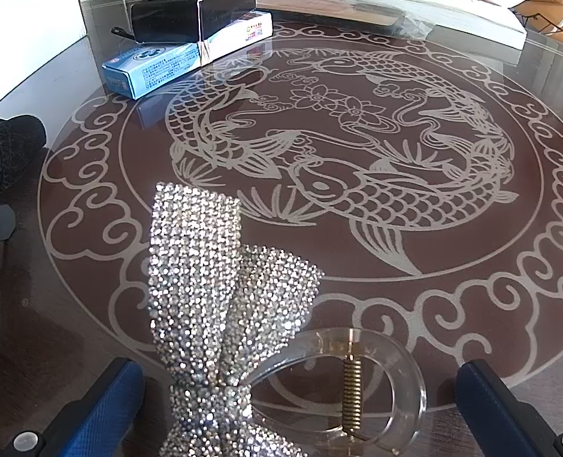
(1) Find the distance between point (x=260, y=170) and the camera.
Solution: 7 inches
(2) I wonder if point (x=362, y=195) is further away from the camera than point (x=354, y=444). True or false?
Solution: true
(3) Please compare point (x=164, y=198) and point (x=351, y=372) and say which is nearer to the camera.
Solution: point (x=164, y=198)
(4) Point (x=501, y=452) — depth?
Solution: 3 inches
(5) What's the distance to point (x=11, y=420) from the camera position?
Solution: 4 inches
(6) Measure the straight-line distance from point (x=362, y=195) to point (x=351, y=372).
Solution: 3 inches
